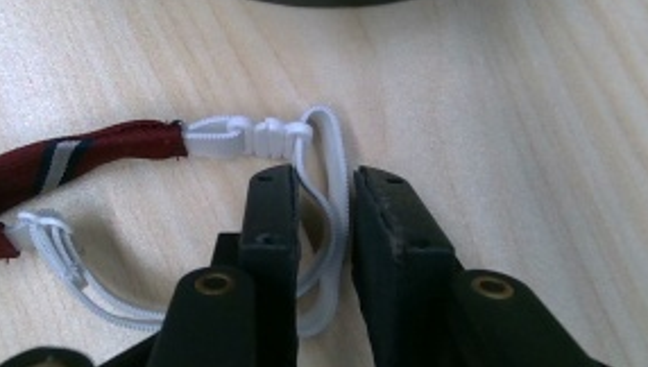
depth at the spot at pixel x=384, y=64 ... 11.9 cm
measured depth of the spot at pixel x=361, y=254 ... 9.2 cm
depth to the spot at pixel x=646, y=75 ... 12.6 cm
